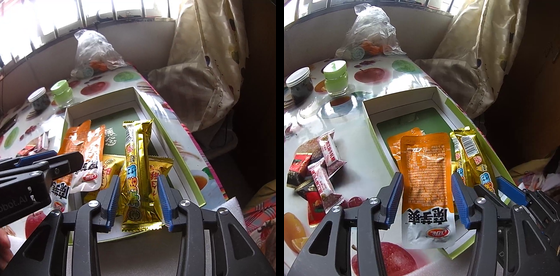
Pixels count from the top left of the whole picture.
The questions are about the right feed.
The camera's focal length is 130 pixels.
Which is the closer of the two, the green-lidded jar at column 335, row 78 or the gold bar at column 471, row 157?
The gold bar, by the look of it.
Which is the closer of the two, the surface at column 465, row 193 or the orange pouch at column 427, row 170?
The surface at column 465, row 193, by the look of it.
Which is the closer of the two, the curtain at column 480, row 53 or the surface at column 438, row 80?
The curtain at column 480, row 53, by the look of it.
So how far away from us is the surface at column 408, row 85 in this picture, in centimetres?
It's about 29.1 centimetres away.
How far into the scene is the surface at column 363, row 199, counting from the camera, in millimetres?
140 millimetres.
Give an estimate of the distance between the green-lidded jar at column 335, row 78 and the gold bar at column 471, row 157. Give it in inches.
Roughly 11.0 inches.
